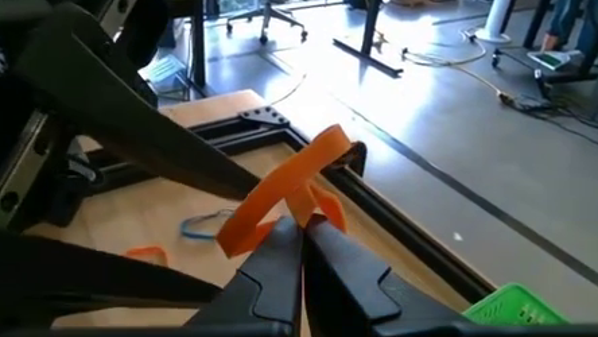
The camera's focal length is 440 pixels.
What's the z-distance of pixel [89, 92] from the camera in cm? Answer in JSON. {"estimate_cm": 12}
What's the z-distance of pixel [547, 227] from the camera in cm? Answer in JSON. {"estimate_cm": 193}
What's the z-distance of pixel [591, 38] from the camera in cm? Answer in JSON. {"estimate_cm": 307}
